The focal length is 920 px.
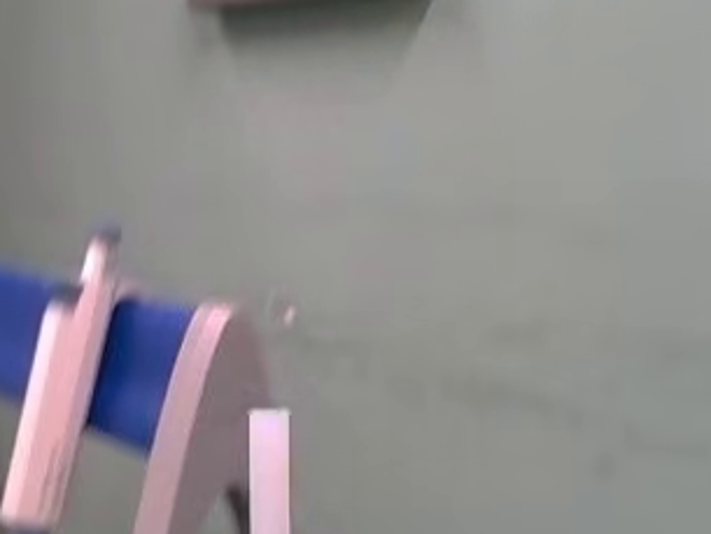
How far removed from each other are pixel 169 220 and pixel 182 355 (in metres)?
0.577

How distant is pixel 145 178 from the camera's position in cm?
97.3

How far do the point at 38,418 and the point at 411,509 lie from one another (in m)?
0.450

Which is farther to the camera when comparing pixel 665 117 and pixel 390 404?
pixel 390 404

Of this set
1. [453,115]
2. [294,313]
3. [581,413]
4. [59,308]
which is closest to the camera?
[59,308]

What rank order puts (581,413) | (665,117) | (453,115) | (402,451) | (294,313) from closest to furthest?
(665,117) → (581,413) → (453,115) → (402,451) → (294,313)

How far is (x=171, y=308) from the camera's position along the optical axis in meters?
0.424

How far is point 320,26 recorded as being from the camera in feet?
2.702

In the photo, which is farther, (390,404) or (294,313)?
(294,313)

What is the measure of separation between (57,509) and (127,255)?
60.6 centimetres

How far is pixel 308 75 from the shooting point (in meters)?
0.834

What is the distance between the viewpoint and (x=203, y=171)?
0.918 meters

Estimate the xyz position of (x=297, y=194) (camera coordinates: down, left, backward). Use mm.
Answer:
(-67, 55, -849)

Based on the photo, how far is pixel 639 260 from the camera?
2.209 feet

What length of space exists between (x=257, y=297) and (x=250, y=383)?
1.563ft

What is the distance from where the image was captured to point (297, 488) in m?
0.871

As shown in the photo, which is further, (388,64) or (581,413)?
(388,64)

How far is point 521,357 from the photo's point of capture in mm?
731

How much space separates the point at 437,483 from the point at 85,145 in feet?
1.822

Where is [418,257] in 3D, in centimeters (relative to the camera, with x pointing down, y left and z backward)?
(-0.8, -4.9, -77.9)

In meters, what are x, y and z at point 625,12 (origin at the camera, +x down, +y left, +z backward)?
(-0.177, -0.185, -0.668)

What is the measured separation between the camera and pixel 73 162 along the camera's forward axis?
1.047m

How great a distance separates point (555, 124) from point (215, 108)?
0.353m
